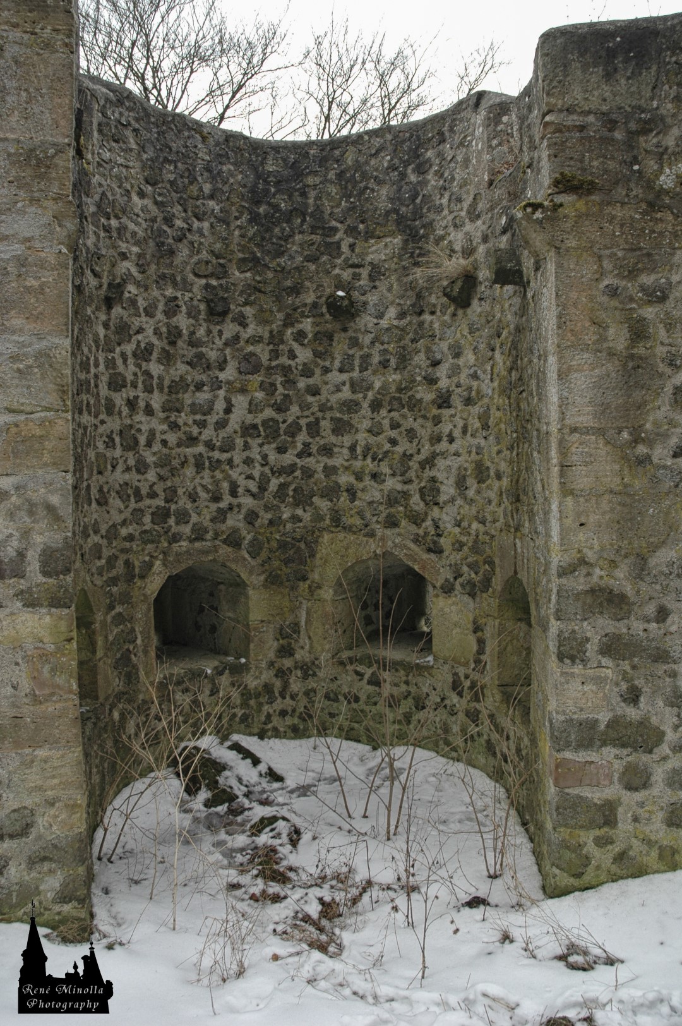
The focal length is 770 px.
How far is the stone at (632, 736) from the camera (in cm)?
347.5
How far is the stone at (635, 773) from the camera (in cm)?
346.0
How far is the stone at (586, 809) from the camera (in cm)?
347.5
